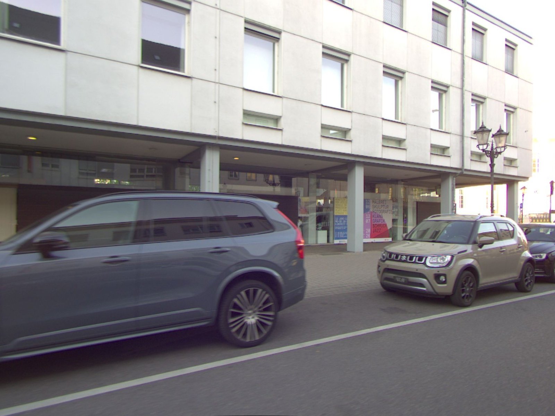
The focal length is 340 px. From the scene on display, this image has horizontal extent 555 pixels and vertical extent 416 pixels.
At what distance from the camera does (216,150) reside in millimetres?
11471

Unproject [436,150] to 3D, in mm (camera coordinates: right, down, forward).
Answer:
(7609, -2671, 16941)

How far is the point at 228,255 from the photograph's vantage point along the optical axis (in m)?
3.86

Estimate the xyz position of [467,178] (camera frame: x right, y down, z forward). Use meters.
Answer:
(11.15, -1.69, 20.79)

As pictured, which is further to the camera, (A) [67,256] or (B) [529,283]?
(B) [529,283]

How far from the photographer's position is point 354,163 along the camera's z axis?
14.0 meters

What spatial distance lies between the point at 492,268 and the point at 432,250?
151 centimetres

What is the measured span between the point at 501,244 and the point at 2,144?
13474 millimetres

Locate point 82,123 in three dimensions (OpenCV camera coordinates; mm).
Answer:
(-4919, -2038, 8358)

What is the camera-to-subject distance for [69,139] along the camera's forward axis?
9733mm

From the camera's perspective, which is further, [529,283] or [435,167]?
[435,167]

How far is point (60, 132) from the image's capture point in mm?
8974

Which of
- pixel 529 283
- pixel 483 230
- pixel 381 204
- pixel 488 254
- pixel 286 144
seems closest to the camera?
pixel 488 254

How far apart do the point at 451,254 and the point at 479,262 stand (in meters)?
0.87

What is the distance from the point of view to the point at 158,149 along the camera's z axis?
11330 millimetres

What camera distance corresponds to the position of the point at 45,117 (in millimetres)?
7946

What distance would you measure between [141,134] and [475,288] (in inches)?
353

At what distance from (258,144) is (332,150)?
10.5 feet

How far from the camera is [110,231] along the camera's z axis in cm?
472

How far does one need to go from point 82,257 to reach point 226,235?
152 centimetres

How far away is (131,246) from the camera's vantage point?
3.37 m

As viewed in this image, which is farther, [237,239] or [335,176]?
[335,176]

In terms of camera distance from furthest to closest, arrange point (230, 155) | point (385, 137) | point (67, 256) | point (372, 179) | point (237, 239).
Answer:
1. point (372, 179)
2. point (385, 137)
3. point (230, 155)
4. point (237, 239)
5. point (67, 256)
